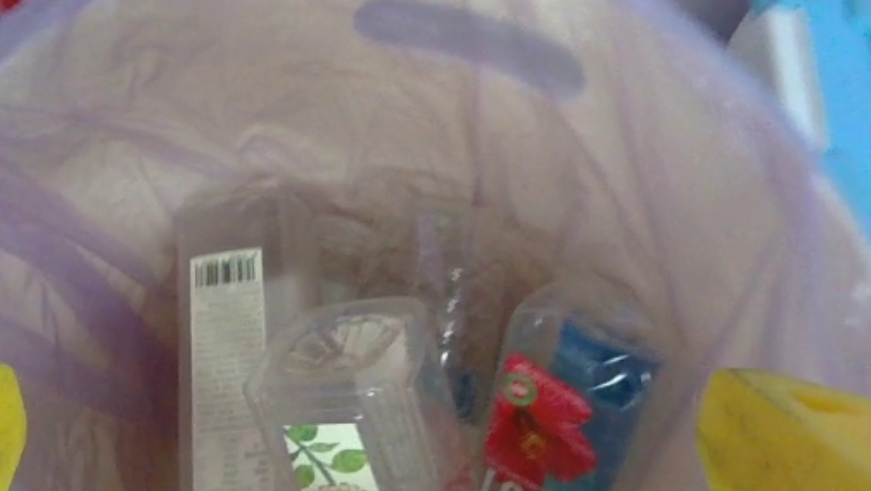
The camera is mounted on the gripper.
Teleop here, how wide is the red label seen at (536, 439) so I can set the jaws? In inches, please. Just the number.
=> 1.4
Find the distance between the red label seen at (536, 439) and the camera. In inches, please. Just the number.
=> 10.1
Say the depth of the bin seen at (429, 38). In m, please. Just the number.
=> 0.247
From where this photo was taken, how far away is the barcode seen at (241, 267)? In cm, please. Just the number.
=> 28.6
